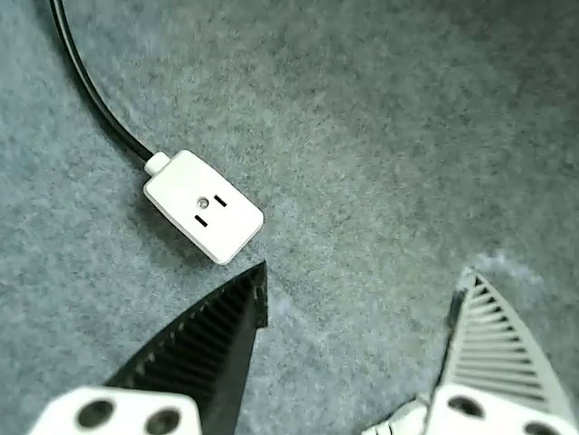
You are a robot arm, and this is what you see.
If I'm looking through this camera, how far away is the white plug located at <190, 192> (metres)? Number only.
0.182
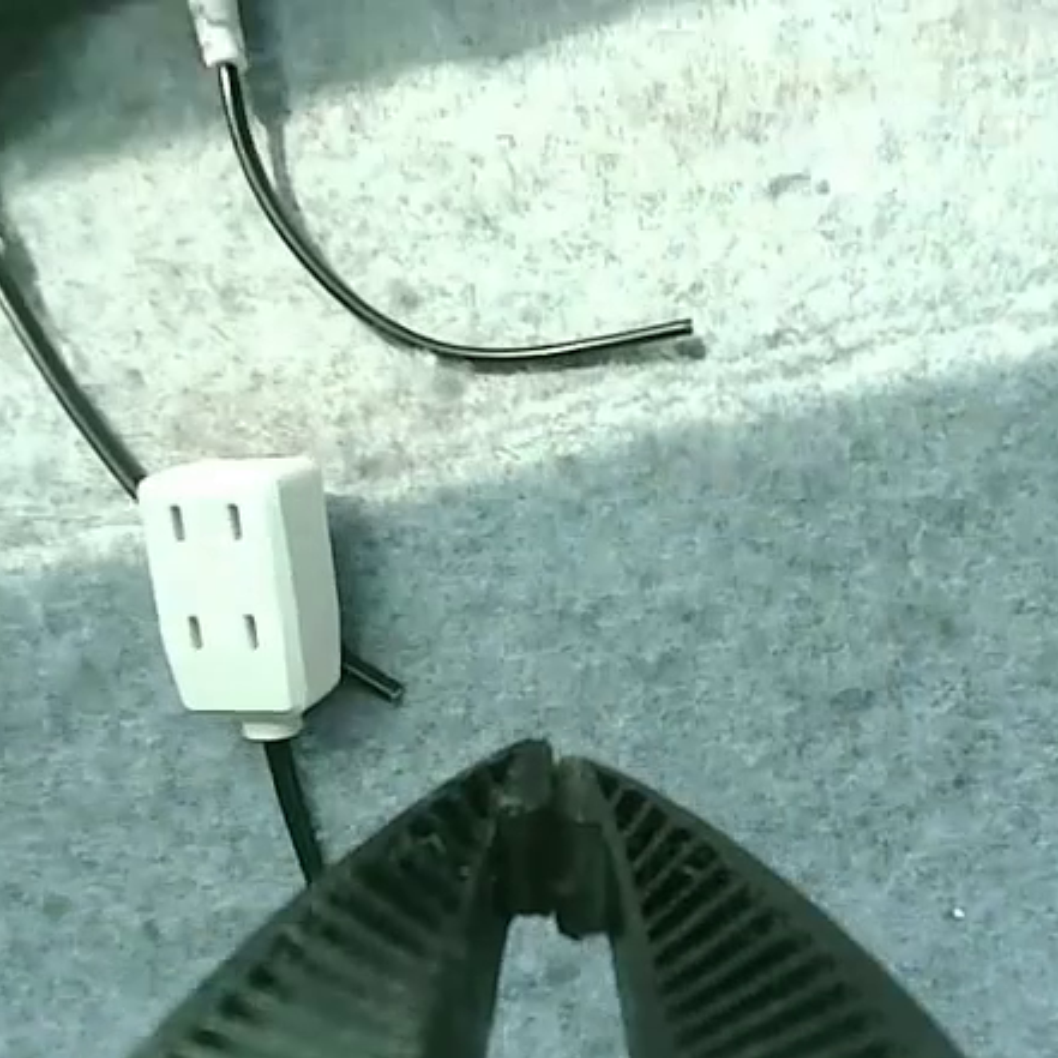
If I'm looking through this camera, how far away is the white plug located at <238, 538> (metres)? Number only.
0.213
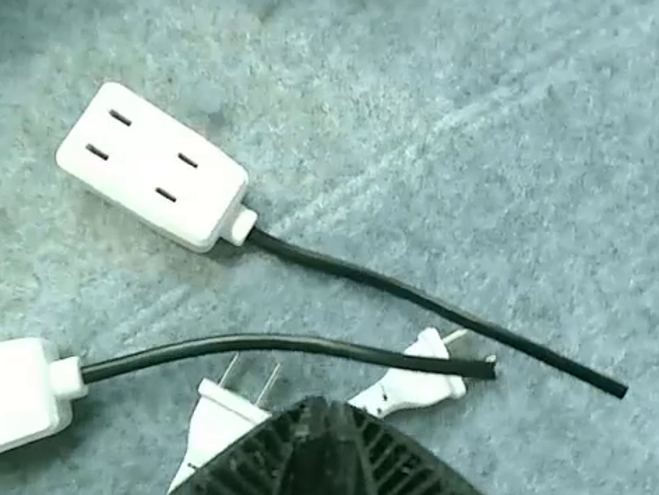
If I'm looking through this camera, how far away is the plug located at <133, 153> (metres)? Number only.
0.194
